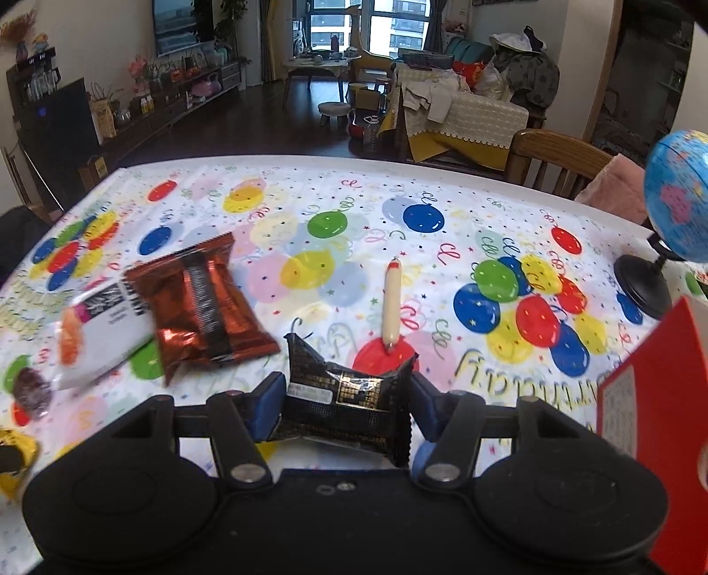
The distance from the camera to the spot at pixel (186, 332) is 7.2in.
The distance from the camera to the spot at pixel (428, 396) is 4.1in.
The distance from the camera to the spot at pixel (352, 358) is 8.5in.
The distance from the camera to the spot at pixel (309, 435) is 5.2in.
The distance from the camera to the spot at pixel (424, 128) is 62.8in.
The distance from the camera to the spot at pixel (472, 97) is 55.4in.
